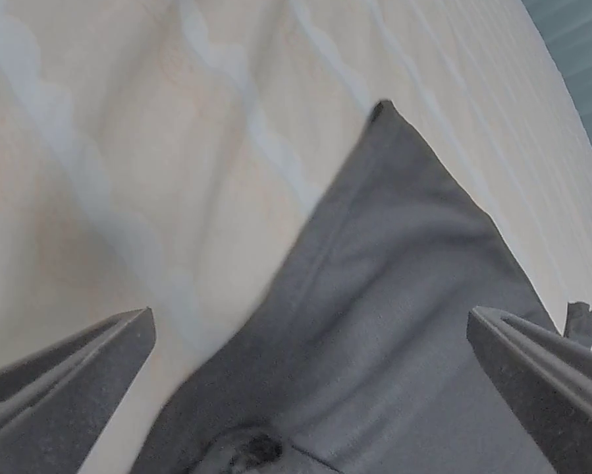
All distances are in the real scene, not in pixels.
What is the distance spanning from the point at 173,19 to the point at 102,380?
0.136m

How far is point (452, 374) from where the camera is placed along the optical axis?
208 mm

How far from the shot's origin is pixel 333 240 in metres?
0.164

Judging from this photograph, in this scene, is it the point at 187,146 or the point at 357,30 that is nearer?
the point at 187,146

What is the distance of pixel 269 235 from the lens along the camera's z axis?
14.7cm

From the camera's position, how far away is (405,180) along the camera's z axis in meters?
0.199

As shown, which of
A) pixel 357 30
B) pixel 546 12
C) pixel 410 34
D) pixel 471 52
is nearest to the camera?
pixel 357 30

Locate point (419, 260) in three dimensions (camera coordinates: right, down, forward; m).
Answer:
(0.072, 0.016, 0.198)

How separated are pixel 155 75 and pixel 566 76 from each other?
1.716 meters

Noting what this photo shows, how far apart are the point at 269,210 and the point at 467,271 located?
0.524ft

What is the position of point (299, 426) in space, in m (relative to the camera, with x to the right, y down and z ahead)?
(0.001, 0.080, 0.140)

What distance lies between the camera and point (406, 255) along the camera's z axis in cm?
19.1

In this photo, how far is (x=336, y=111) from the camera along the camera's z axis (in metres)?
0.180

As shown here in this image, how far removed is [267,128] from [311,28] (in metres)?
0.080

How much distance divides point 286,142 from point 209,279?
73 millimetres

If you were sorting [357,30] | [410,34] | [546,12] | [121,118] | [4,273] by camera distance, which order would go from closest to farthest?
[4,273]
[121,118]
[357,30]
[410,34]
[546,12]

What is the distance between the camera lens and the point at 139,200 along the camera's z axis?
0.114m

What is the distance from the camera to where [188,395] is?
0.118 meters

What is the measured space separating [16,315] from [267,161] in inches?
4.39

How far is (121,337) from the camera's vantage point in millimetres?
84

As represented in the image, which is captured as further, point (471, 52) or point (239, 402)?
point (471, 52)

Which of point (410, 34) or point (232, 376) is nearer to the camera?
point (232, 376)

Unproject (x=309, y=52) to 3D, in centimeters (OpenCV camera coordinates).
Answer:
(0.7, -10.3, 17.3)
